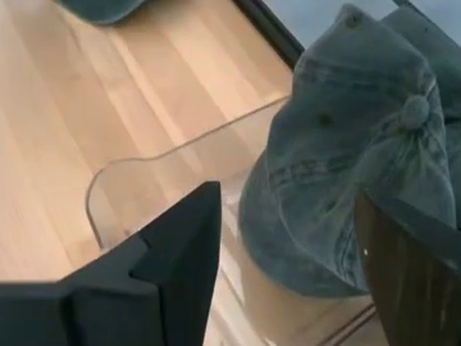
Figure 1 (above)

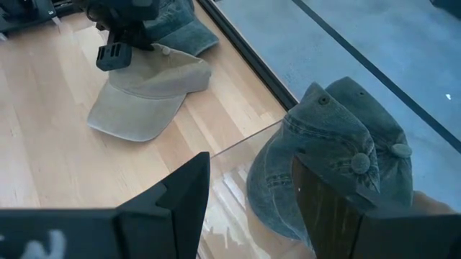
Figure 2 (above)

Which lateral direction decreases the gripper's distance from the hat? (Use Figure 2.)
Left
